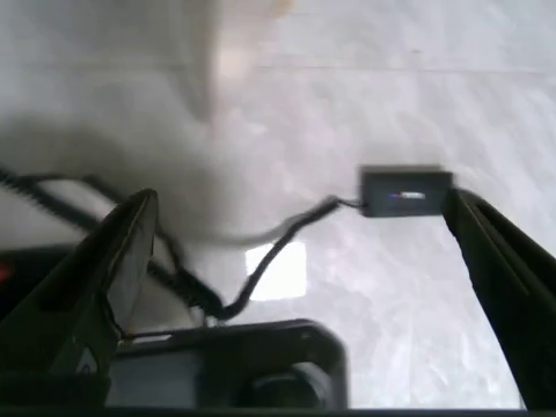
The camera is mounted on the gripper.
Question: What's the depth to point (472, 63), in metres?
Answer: 0.813

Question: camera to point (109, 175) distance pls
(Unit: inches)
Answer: 28.4

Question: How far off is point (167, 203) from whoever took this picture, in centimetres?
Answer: 74.3

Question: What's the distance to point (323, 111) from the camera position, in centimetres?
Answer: 77.3

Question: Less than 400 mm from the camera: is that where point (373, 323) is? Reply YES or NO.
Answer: NO.

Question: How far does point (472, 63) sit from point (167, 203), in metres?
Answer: 0.701

